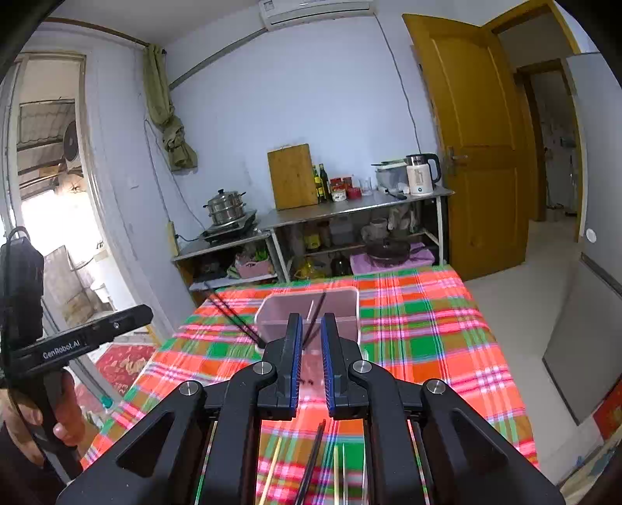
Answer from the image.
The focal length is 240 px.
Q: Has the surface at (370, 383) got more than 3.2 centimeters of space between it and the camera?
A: yep
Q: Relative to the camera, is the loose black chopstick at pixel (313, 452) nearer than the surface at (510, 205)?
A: yep
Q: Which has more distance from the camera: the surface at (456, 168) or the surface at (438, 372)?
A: the surface at (456, 168)
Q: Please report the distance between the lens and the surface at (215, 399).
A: 6.5 centimeters
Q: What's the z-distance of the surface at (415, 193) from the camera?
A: 124.6 centimeters
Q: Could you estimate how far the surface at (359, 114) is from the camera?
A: 145.0 centimeters
